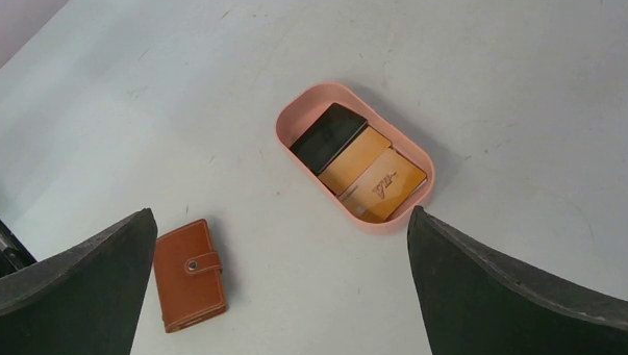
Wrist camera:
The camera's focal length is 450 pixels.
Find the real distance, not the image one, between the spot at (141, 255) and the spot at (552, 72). Somewhere around 523 millimeters.
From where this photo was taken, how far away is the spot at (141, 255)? Close to 131 millimeters.
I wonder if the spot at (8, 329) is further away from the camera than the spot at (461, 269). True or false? false
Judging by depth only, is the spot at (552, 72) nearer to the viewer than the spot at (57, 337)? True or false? false
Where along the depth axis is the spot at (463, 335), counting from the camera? It's 106 millimeters away.
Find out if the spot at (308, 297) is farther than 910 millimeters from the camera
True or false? false
